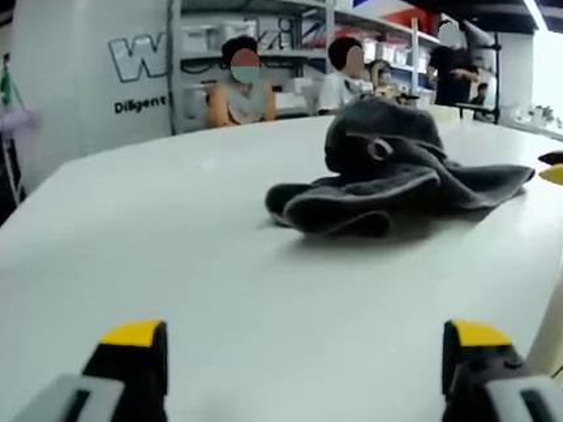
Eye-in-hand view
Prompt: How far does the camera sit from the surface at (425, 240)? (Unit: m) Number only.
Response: 0.27

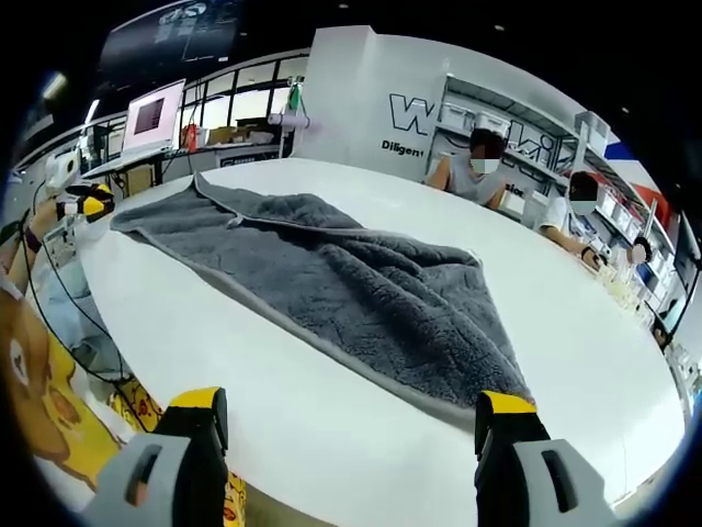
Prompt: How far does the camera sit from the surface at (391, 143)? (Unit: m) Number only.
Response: 2.81

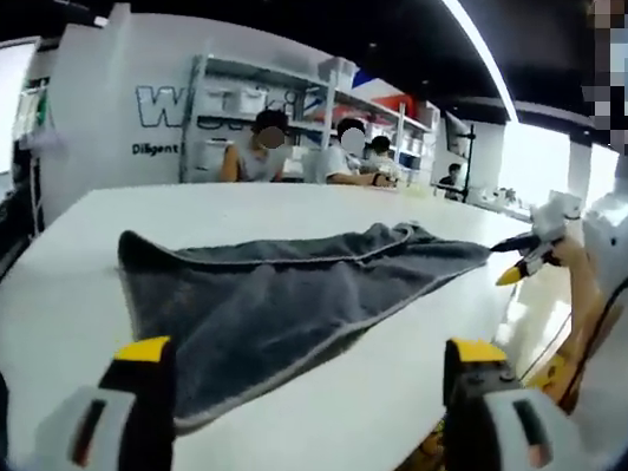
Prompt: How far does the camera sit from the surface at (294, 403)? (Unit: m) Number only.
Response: 0.16

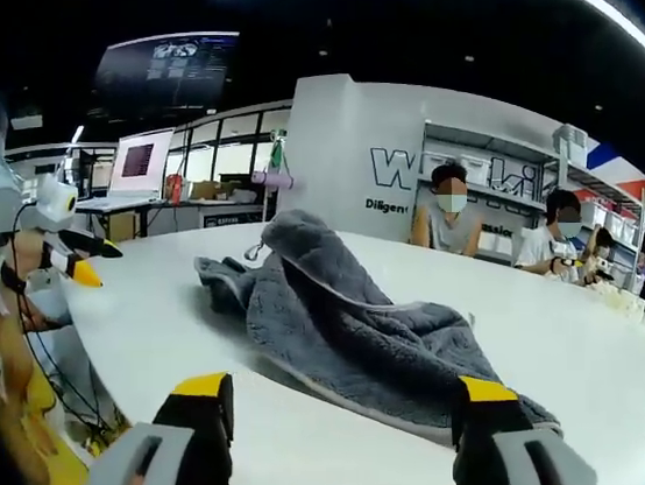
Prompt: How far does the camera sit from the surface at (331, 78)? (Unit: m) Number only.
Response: 3.25

